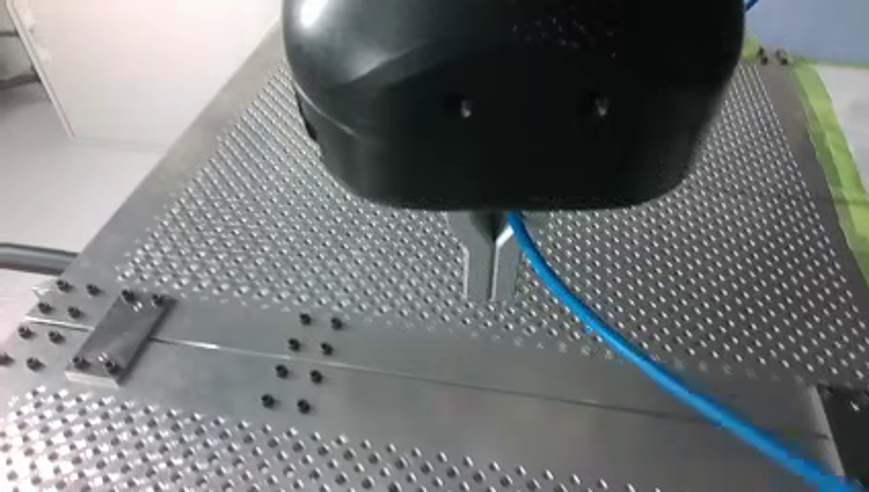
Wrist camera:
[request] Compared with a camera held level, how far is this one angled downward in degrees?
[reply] About 42°.
